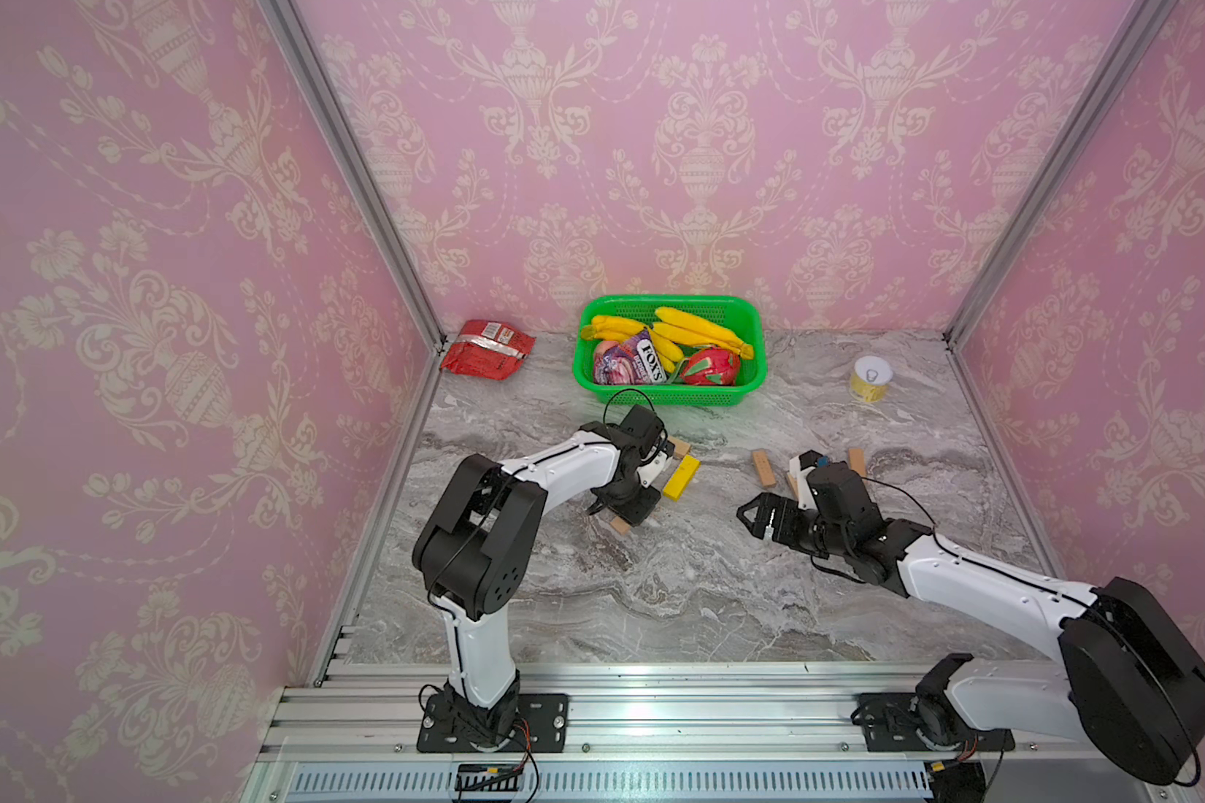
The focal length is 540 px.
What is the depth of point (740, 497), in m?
0.98
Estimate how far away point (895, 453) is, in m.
1.04
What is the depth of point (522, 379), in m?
1.16
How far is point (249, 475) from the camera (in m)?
0.72
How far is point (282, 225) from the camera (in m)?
0.78
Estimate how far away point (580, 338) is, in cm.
109.0
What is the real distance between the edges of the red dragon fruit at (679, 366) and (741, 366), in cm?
12.2
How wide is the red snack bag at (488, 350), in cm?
15.9
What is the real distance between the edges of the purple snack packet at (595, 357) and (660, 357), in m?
0.13
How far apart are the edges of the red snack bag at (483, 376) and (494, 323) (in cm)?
12.6
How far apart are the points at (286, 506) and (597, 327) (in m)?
0.60
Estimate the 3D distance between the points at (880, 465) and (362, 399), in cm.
96.6
